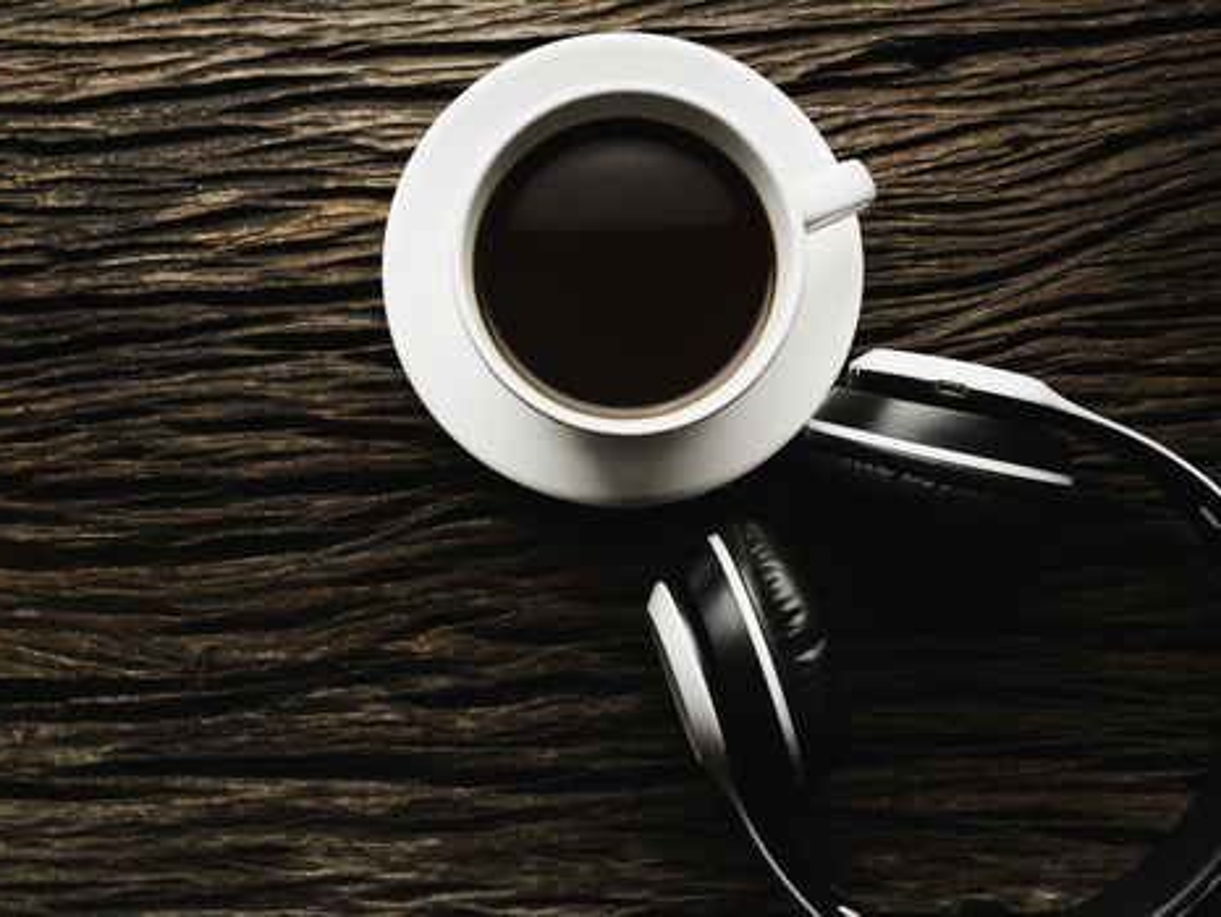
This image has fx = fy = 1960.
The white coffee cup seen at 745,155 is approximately ten centimetres in width.
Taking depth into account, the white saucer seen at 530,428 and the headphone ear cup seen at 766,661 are ten centimetres apart.
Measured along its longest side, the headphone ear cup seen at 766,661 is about eight centimetres.
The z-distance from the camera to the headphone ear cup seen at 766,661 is fifty-nine centimetres.
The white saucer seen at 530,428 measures fourteen centimetres across.
